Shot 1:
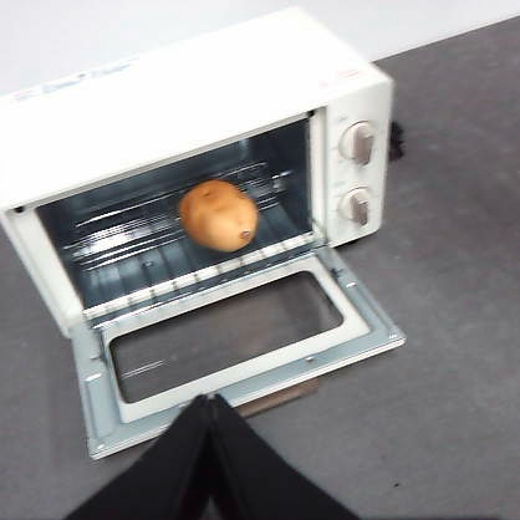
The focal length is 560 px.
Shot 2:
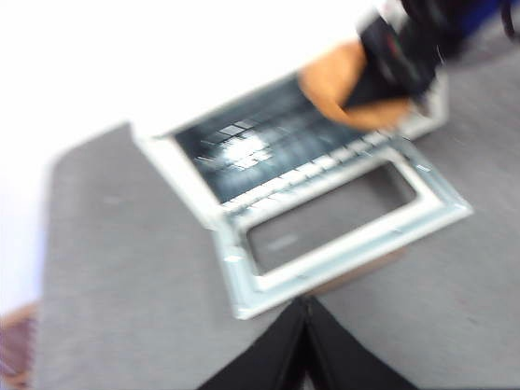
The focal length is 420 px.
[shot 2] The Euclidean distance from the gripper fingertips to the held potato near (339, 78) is 0.350 metres.
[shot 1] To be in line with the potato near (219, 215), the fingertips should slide 0.009 metres right.
